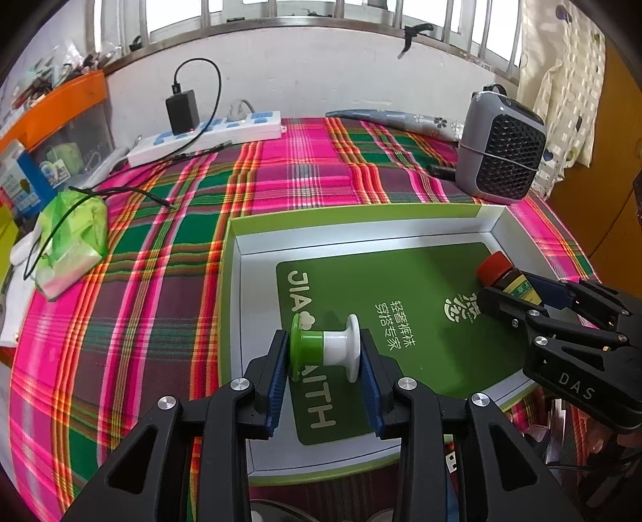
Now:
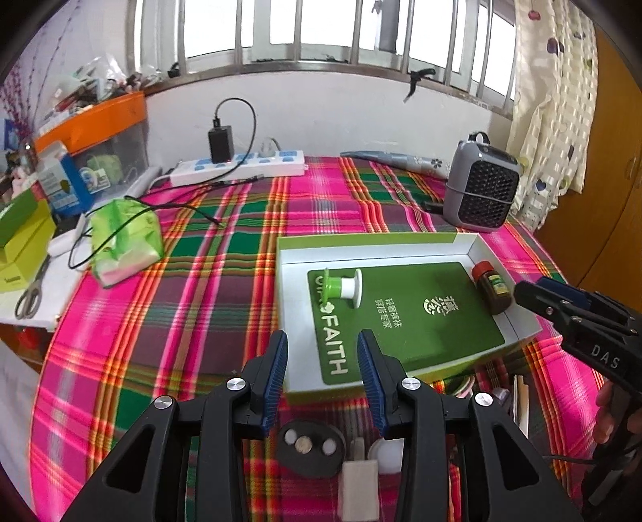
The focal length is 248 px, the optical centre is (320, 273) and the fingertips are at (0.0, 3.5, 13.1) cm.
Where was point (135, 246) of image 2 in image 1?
[71, 248]
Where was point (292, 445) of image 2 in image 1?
out of view
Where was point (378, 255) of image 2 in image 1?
[377, 236]
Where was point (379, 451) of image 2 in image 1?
out of view
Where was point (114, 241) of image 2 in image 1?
[51, 245]
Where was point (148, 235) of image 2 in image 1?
[85, 232]
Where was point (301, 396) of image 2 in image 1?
[269, 478]
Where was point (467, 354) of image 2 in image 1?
[502, 379]
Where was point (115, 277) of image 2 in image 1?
[56, 287]
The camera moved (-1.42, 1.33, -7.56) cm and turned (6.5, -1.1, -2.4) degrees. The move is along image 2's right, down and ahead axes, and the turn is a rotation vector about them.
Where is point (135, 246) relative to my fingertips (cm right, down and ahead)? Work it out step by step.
Same point in image 1: (71, 248)
Lens distortion: too large to triangulate
Depth ~ 21.2 cm
Right of the camera ~ -19.9 cm
Down from the camera ~ -2.9 cm
Offset = (right, down, depth) - fingertips = (-19.9, -2.9, 21.2) - (0.0, 3.5, 13.1) = (-19.9, -6.4, 8.1) cm
Would closing now pinch that exact spot? no
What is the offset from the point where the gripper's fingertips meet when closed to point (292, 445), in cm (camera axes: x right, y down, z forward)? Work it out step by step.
Same point in image 1: out of view, so can't triangulate
Depth ~ 12.6 cm
Right of the camera ~ -1.7 cm
Down from the camera ~ 10.7 cm
Offset = (right, down, depth) - fingertips = (-1.7, 10.7, 12.6) - (0.0, 3.5, 13.1) = (-1.7, 7.2, -0.5) cm
Would closing now pinch that exact spot? no
